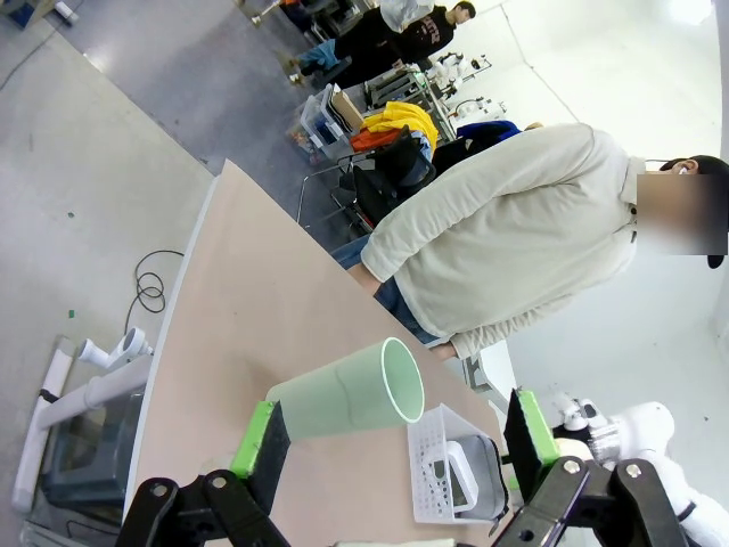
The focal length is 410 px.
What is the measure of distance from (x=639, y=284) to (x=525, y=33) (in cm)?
435.5

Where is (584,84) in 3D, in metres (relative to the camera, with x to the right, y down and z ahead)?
(2.664, -2.628, 4.236)

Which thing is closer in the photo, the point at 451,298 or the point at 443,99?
the point at 451,298

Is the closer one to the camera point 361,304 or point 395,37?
point 361,304

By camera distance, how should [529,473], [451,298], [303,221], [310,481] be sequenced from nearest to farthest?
[529,473]
[310,481]
[451,298]
[303,221]

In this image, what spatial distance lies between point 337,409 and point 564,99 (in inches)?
208.15

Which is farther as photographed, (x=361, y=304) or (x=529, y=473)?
(x=361, y=304)

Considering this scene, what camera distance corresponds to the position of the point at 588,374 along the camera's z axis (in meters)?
3.483

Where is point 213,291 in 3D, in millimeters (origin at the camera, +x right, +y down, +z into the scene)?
(-178, -3, 436)

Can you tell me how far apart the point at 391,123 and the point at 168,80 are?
1.460 metres

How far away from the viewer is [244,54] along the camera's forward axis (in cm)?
252.3

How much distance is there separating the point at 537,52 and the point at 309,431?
255.09 inches

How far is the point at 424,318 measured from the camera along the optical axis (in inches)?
37.50

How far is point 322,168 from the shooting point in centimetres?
296.7

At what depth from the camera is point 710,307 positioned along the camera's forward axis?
111.09 inches

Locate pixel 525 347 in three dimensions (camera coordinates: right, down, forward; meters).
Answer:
(1.437, 0.497, 3.665)

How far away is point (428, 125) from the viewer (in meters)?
2.689

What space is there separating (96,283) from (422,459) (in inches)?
44.29

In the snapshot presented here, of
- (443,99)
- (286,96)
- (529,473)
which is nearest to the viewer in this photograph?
(529,473)

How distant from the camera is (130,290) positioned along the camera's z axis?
123.8 cm

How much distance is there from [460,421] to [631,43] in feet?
18.700

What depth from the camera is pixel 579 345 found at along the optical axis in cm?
344.8

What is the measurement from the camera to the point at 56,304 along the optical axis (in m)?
0.971
